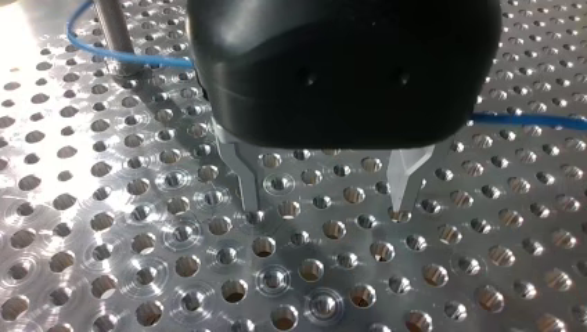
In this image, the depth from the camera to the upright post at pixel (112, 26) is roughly 20.5 centimetres.
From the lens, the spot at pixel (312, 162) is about 18.8 centimetres away.
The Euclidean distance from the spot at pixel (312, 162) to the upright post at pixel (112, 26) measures 11.8 centimetres.
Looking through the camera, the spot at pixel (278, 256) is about 15.7 centimetres away.
